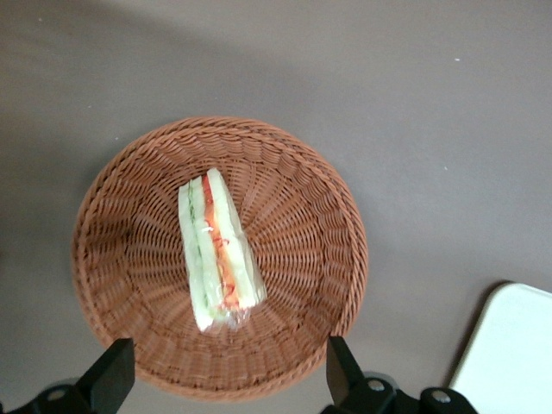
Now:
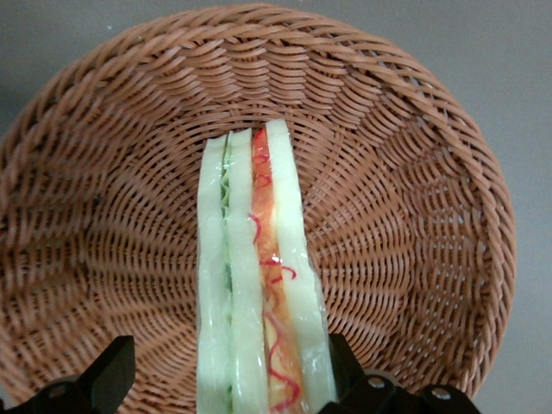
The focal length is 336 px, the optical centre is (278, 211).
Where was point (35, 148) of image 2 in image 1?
[94, 211]
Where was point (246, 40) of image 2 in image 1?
[185, 136]
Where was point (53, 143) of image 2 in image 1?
[102, 207]
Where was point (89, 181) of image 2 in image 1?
[122, 223]
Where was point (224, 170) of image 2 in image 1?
[190, 201]
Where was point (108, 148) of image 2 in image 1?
[128, 203]
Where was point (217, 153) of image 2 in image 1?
[185, 193]
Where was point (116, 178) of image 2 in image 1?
[135, 218]
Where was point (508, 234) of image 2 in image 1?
[349, 201]
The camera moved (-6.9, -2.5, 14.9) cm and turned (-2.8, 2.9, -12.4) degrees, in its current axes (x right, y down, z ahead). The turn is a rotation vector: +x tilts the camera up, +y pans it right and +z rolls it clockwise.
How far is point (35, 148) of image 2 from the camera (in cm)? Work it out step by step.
In image 1: (94, 211)
Lens distortion: small
Corrected for the turn = (94, 211) rotated by (2.8, -2.9, 12.4) degrees = (77, 152)
Shift in x = 77 - 35 = 42 px
Pixels from centre = 77 - 278 = -201 px
Depth = (focal length × move right - pixels from centre × move ahead) / shift = (336 × (-6.9) - (-201) × 14.9) / 42 = (-2318.4 - (-2994.9)) / 42 = 676.5 / 42 = 16.1 cm
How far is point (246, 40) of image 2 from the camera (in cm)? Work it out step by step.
In image 1: (185, 136)
Lens distortion: small
Corrected for the turn = (185, 136) rotated by (2.8, -2.9, 12.4) degrees = (186, 97)
Shift in x = 186 - 246 = -60 px
Pixels from centre = 186 - 278 = -92 px
Depth = (focal length × move right - pixels from centre × move ahead) / shift = (336 × (-6.9) - (-92) × 14.9) / (-60) = (-2318.4 - (-1370.8)) / (-60) = -947.6 / (-60) = 15.8 cm
